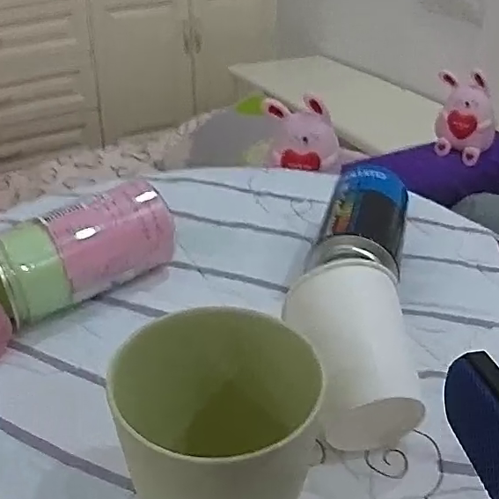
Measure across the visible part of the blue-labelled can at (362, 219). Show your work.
Real span ≈ 5.9 cm
Endpoints: (324, 214), (405, 225)
Span in the image = √((405 - 324)² + (225 - 214)²) = 82 px
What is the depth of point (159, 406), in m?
0.223
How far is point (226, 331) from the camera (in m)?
0.220
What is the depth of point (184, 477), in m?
0.163
